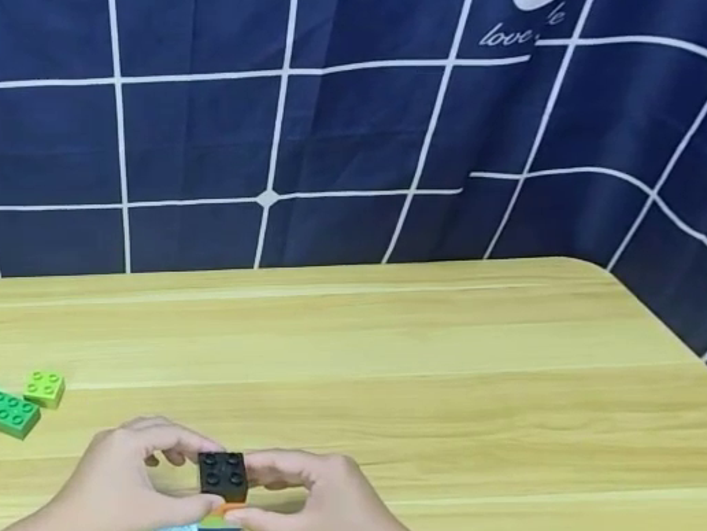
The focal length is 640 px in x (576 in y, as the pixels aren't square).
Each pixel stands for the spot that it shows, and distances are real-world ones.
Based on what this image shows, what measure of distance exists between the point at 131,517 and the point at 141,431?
0.06 m

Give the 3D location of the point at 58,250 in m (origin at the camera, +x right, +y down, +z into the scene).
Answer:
(-0.327, -0.019, 0.672)

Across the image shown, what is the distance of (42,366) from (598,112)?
0.63 metres

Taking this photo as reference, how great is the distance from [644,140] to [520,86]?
0.16 m

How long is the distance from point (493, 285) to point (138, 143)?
1.535 feet

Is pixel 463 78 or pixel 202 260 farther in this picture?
pixel 202 260

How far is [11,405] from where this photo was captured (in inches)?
20.45

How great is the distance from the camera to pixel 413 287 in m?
0.82

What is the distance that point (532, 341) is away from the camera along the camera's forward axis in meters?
0.78

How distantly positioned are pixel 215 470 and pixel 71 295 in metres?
0.34

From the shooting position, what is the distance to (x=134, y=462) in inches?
15.52

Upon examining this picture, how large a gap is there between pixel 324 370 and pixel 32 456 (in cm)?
29.8

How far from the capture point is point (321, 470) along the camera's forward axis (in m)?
0.46

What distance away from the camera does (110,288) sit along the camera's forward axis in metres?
0.69

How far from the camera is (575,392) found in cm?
72.2

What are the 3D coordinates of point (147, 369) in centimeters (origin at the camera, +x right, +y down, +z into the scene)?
(-19.7, 11.5, 60.6)

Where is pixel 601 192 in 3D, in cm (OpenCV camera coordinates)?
(25.8, -9.0, 83.9)

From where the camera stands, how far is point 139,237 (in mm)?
691

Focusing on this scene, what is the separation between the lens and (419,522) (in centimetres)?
54.7
